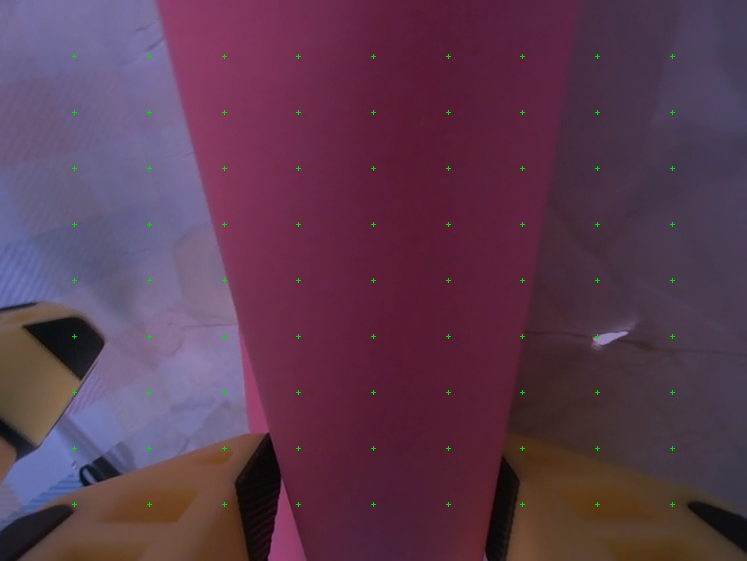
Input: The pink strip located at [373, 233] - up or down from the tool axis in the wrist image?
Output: Up.
